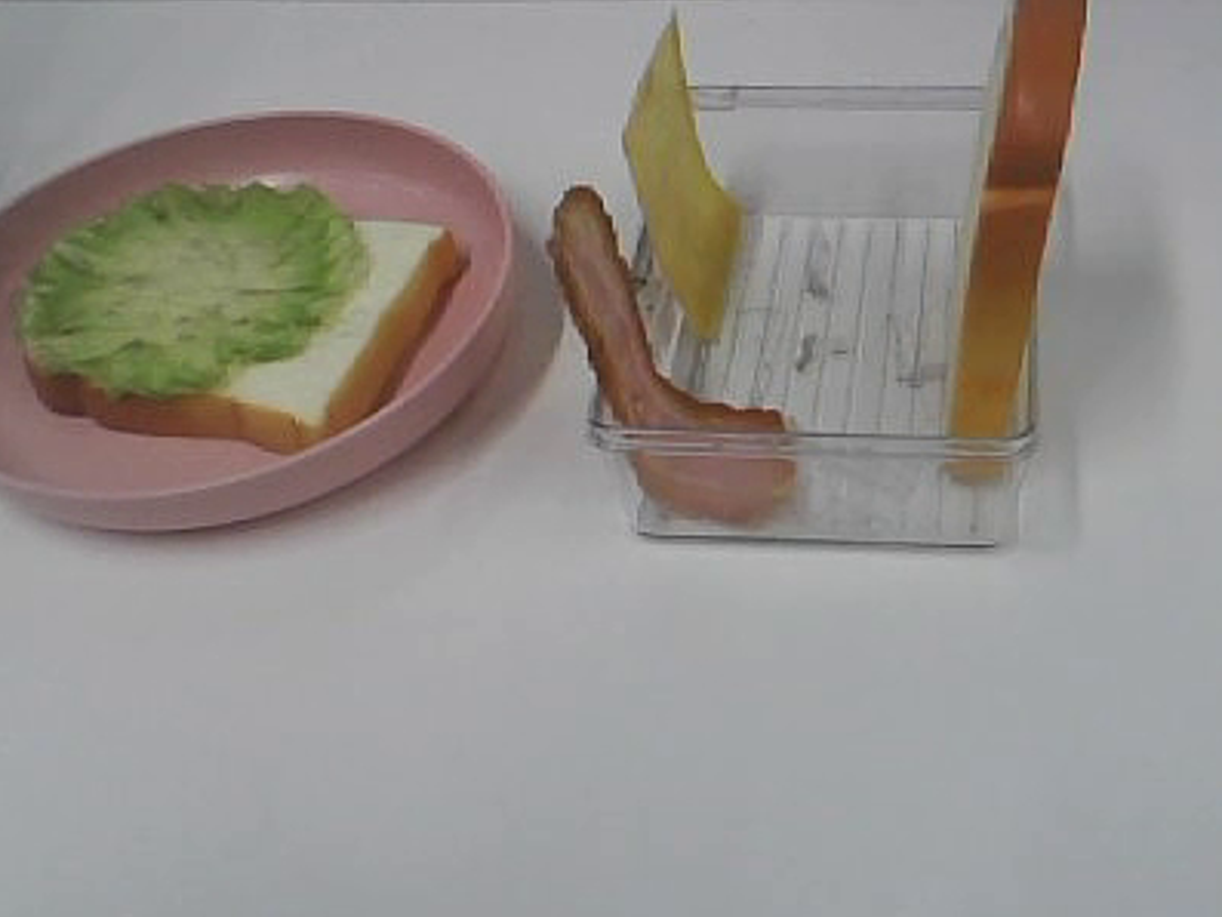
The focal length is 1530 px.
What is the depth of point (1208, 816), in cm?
40.9
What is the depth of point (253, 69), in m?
0.677
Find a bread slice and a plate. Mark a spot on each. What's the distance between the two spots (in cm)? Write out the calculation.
Bread slice: at (1038, 60), depth ≈ 42.0 cm
Plate: at (93, 475), depth ≈ 50.5 cm
Difference in the image plane ≈ 31.4 cm
Depth difference = 50.5 - 42.0 = 8.5 cm
Straight-line distance = √(difference in the image plane² + depth difference²) = √(31.4² + 8.5²) = 32.5 cm
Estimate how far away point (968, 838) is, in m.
0.408
